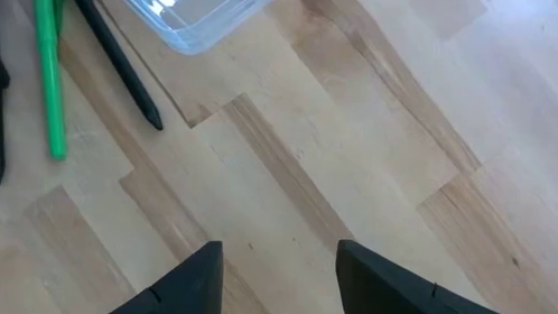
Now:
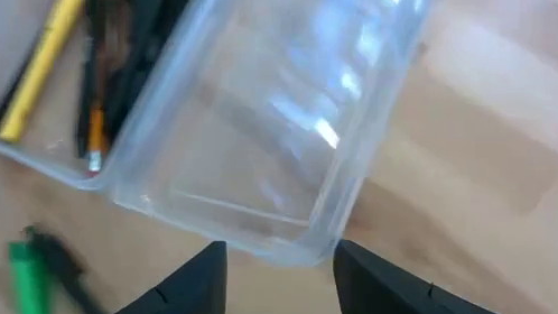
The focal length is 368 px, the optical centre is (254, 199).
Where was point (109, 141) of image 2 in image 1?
out of view
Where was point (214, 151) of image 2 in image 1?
out of view
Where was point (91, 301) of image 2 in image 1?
[96, 18]
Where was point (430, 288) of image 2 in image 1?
on the gripper
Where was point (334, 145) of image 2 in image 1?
out of view
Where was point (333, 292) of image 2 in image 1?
[291, 57]
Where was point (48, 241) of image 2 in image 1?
out of view
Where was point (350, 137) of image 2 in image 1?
out of view
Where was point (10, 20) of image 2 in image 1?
out of view
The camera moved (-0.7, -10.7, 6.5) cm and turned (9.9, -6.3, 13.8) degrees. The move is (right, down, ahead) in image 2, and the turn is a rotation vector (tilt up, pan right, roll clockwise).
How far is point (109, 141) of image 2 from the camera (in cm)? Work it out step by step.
In image 1: out of view, so can't triangulate
Depth by eye ≈ 22.4 cm
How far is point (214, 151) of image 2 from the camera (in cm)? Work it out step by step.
In image 1: out of view, so can't triangulate
Depth by eye ≈ 22.0 cm
